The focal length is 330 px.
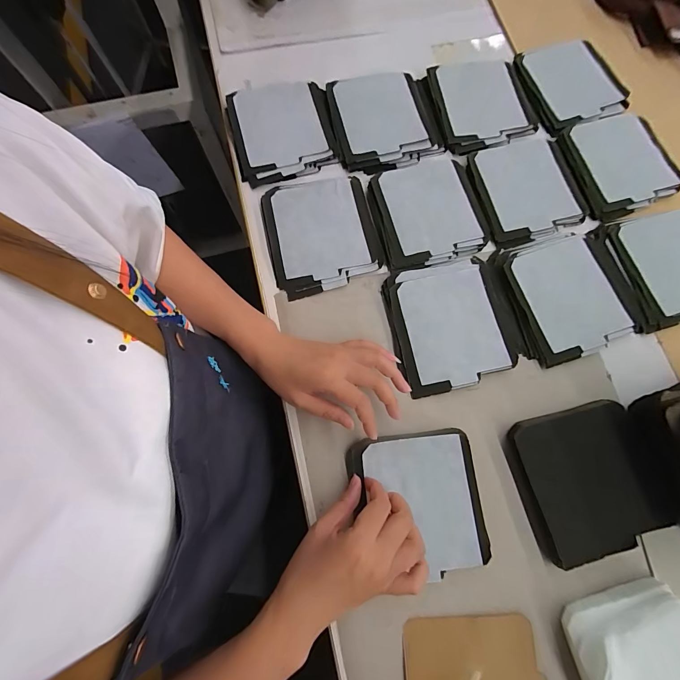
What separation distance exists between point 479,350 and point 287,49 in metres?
0.518

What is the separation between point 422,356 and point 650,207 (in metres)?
0.373

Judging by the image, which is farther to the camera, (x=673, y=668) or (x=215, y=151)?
(x=215, y=151)

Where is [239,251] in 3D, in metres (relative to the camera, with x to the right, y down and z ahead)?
(-0.328, -0.287, 1.086)

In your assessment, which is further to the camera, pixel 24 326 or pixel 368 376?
pixel 368 376

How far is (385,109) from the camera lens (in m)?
0.465

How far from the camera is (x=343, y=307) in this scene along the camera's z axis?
1.325ft

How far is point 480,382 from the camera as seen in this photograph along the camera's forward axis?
387 mm

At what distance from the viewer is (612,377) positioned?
385mm

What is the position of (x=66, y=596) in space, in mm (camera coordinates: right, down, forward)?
(-142, 133, 172)

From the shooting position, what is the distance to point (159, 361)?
0.780 feet

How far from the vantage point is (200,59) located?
783 mm

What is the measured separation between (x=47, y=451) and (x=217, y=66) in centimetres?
55.4

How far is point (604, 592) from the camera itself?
1.082 feet

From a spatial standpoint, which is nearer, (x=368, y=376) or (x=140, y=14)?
(x=368, y=376)

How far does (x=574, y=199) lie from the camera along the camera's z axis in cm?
43.7

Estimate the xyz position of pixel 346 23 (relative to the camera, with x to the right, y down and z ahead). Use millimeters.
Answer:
(10, -497, 524)

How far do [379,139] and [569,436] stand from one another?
0.433m

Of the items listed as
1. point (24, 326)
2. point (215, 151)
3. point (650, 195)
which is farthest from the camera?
point (215, 151)

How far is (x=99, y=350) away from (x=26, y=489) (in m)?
0.079

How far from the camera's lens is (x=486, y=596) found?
0.329 m

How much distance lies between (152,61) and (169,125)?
0.882 metres

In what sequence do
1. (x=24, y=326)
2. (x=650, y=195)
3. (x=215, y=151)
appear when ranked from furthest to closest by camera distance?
(x=215, y=151)
(x=650, y=195)
(x=24, y=326)
